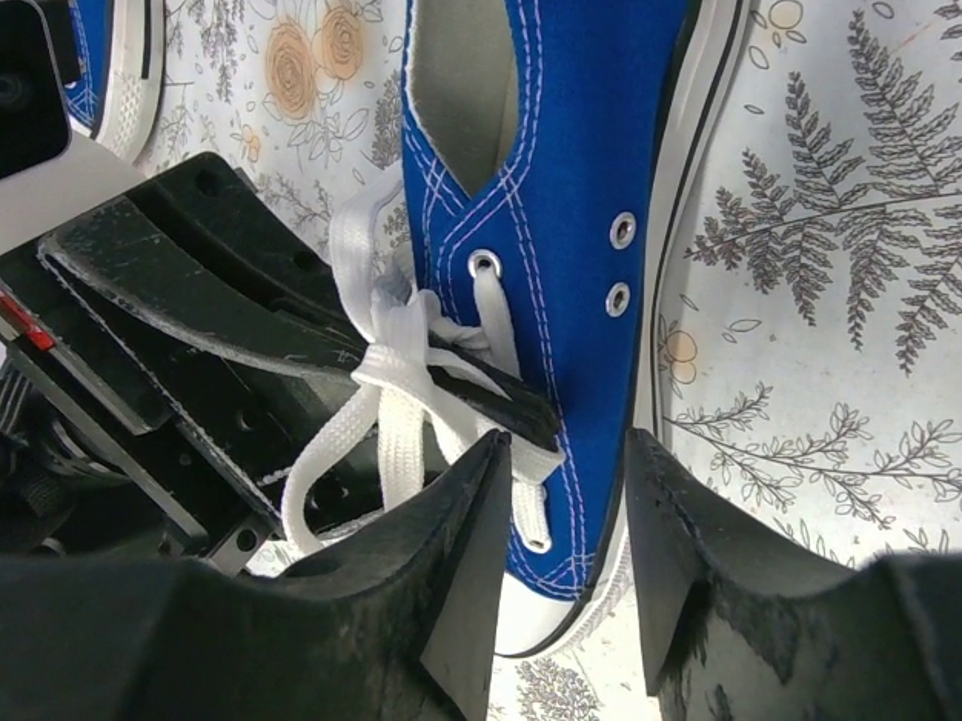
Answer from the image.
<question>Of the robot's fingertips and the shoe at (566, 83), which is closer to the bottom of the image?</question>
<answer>The robot's fingertips</answer>
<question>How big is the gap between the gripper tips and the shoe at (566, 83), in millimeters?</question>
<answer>Approx. 75 millimeters</answer>
